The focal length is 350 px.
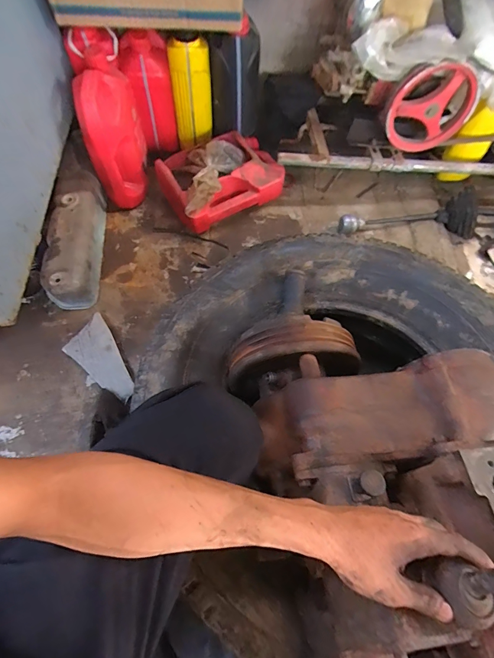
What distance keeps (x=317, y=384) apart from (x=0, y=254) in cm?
53.3

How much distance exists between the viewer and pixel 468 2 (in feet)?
2.234

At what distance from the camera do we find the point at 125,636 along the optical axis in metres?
0.322

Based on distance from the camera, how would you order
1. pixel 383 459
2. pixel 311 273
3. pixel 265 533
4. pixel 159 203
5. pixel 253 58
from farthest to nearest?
pixel 159 203, pixel 253 58, pixel 311 273, pixel 383 459, pixel 265 533

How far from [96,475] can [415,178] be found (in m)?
1.048

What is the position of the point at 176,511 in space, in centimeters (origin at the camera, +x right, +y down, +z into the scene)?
(-6.1, 15.8, 30.3)

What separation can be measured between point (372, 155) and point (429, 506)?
775 millimetres

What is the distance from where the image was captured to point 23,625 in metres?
0.314

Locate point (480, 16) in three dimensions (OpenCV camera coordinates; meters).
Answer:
(0.451, -0.604, 0.678)

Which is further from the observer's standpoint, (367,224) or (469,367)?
(367,224)

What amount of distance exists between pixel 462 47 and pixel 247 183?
483mm

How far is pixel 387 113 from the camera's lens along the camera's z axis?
2.501 ft

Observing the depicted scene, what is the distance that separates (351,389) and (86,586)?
36.6 cm

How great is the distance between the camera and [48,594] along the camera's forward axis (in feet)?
1.063

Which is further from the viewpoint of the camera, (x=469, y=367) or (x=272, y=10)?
(x=272, y=10)

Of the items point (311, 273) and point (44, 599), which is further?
point (311, 273)

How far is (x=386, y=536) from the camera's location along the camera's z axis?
299 millimetres

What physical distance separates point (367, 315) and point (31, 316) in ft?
2.358

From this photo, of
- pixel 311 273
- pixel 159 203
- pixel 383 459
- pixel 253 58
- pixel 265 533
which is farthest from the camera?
pixel 159 203

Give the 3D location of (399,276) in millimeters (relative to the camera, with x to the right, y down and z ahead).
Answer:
(278, -95, 638)

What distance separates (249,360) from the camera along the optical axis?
531 mm

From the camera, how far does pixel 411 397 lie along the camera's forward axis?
0.466 meters

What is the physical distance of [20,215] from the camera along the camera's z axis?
73.2 centimetres
